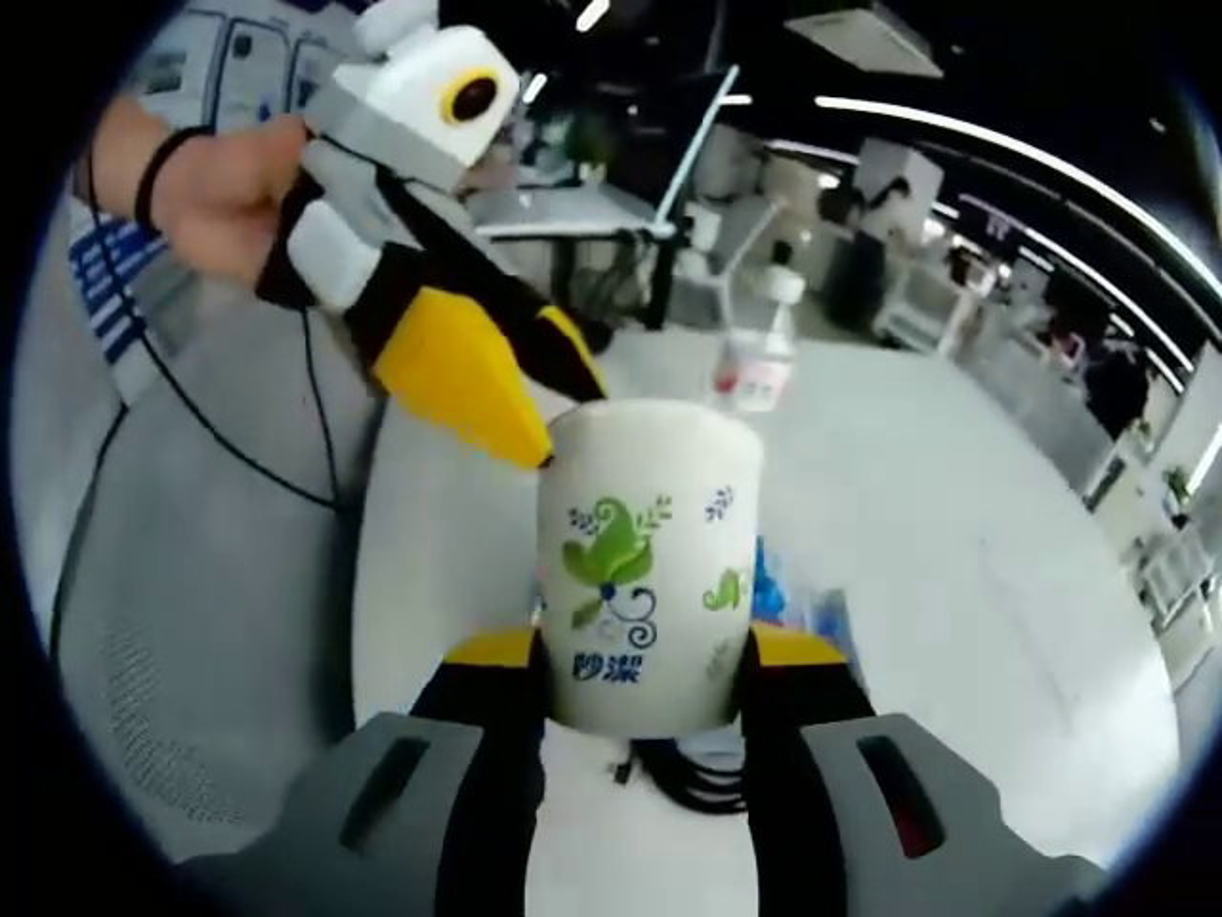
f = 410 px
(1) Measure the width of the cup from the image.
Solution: Probably around 55 mm.
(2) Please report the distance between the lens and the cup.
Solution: The camera is 83 mm from the cup.
